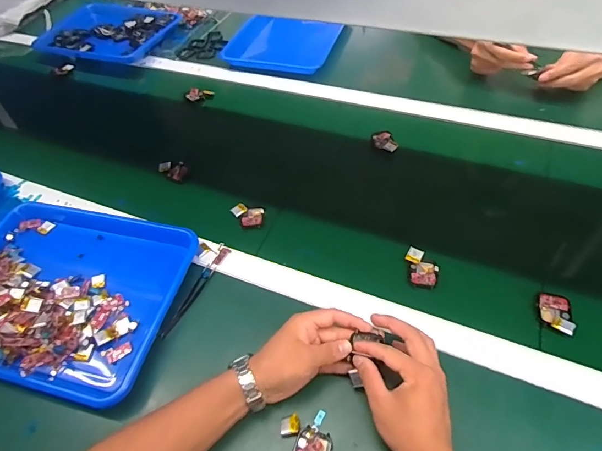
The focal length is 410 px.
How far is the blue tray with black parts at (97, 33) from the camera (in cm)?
109.9
